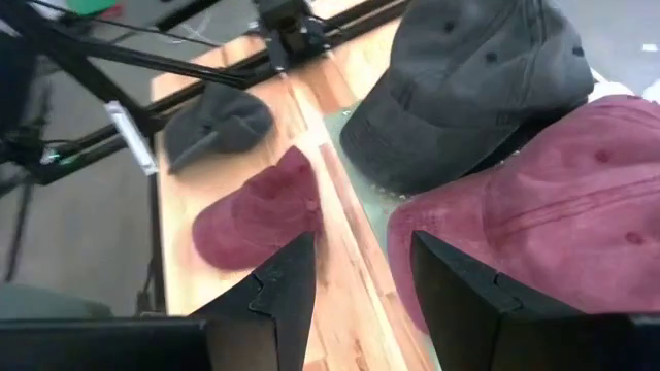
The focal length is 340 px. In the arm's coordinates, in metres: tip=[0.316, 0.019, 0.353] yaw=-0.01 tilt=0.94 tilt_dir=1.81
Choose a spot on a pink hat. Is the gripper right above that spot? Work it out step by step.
Pink hat: at (258, 217)
Spot straight below the gripper: (440, 345)
Error right in the picture ≈ -0.237 m
Error up in the picture ≈ 0.176 m
Picture right, in the arm's axes = (cos(yaw), sin(yaw)) = (cos(-0.01), sin(-0.01)) = (1.000, -0.010)
Picture up, in the arm's axes = (-sin(yaw), cos(yaw)) = (0.010, 1.000)
Move = error right × picture right + error up × picture up = -0.237 × (1.000, -0.010) + 0.176 × (0.010, 1.000) = (-0.235, 0.178) m
New position = tip + move = (0.316, 0.019) + (-0.235, 0.178) = (0.081, 0.197) m
Distance to move = √((-0.235)² + 0.178²) = 0.295 m
Lined up (within 0.02 m)? 0.295 ≥ 0.02, so no
